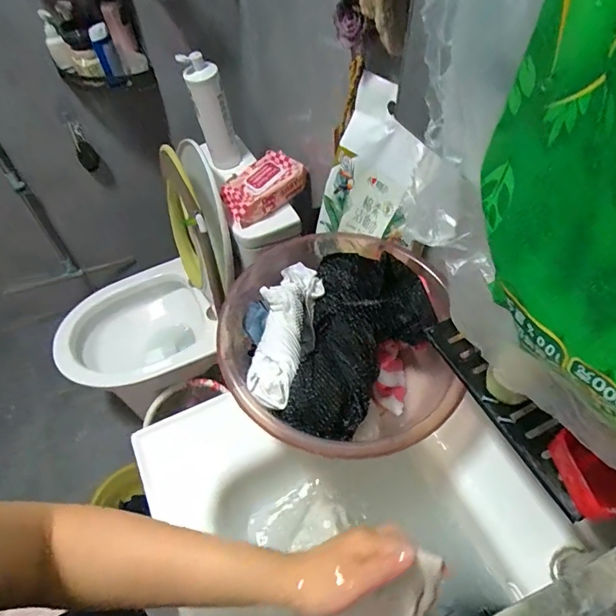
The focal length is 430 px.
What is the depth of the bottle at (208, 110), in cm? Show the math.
Endpoints: (192, 51), (233, 168)
Real size ≈ 28.3 cm
Size in pixels = √((233 − 192)² + (168 − 51)²) = 124 px
Distance = focal length × real size ÷ size in pixels = 430 × 28.3 ÷ 124 = 98.1 cm
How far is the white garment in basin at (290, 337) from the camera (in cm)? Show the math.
Endpoints: (299, 262), (270, 410)
Real size ≈ 21.0 cm
Size in pixels = √((299 − 270)² + (410 − 262)²) = 151 px
Distance = focal length × real size ÷ size in pixels = 430 × 21.0 ÷ 151 = 59.8 cm
